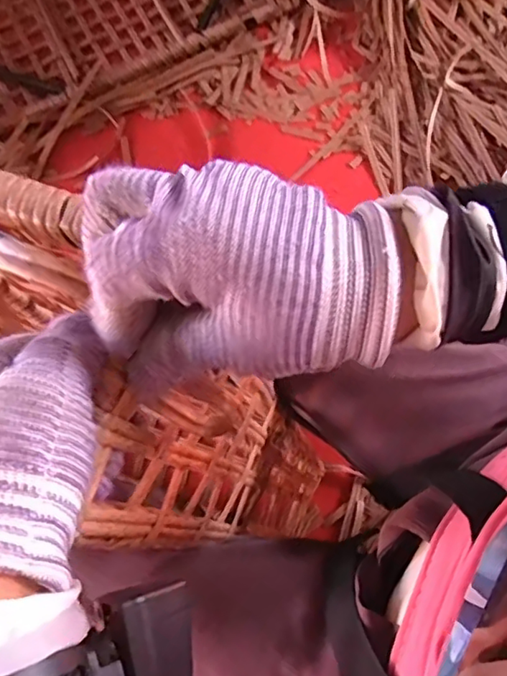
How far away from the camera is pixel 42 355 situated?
0.208 m

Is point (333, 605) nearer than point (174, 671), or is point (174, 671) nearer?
point (174, 671)

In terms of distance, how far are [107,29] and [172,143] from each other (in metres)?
0.279

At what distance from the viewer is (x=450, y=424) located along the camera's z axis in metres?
0.375

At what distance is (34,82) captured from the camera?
1184 millimetres

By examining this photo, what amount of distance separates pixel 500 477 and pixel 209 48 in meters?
1.037

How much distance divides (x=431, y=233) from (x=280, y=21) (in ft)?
3.576

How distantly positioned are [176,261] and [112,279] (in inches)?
0.90

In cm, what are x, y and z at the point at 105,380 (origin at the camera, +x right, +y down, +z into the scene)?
(-5.2, 1.9, 23.0)

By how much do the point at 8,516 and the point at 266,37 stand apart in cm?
113.2

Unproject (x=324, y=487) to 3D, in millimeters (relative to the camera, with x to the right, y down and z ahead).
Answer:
(112, 227, 815)

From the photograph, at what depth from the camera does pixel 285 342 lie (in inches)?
7.64

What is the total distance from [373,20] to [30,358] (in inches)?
43.51

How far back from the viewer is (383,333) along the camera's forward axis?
0.641 ft

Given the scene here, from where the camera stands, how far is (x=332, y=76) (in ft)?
3.552

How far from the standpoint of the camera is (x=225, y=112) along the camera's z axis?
111.0 cm

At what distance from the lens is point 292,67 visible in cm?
111.3

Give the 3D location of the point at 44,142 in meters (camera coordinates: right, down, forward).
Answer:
(-0.336, -0.318, 1.130)

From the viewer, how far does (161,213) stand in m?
0.192

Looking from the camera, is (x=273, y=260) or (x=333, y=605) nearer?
(x=273, y=260)
